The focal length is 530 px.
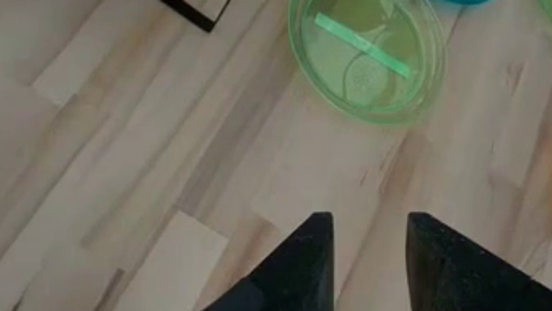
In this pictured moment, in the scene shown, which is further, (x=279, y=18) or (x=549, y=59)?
(x=549, y=59)

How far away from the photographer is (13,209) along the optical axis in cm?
33.0

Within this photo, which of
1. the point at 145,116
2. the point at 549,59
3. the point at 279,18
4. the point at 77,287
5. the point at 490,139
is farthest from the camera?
the point at 549,59

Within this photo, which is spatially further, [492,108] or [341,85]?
[492,108]

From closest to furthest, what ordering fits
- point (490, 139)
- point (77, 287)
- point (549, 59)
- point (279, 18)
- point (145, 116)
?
point (77, 287)
point (145, 116)
point (279, 18)
point (490, 139)
point (549, 59)

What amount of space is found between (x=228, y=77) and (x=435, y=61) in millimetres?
203

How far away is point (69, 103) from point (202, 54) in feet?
0.324

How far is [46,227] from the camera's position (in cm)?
33.4

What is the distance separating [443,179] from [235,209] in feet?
0.630

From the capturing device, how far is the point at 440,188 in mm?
450

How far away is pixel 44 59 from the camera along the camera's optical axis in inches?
14.01

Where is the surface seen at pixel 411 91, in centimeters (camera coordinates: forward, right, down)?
(46.2, 12.2, -5.7)

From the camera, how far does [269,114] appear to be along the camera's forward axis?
1.332ft

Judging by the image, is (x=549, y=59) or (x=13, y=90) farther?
(x=549, y=59)

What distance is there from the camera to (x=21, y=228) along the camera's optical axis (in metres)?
0.329

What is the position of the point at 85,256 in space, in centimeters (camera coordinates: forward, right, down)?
(33.8, -11.6, 6.2)

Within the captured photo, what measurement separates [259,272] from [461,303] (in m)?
0.029

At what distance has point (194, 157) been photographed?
1.239 feet

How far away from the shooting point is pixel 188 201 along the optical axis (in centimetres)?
36.9

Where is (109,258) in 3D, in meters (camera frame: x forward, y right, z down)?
(0.343, -0.103, 0.064)

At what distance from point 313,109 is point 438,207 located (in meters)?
0.139

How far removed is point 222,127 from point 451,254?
0.317 meters

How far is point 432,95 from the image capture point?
18.53 inches
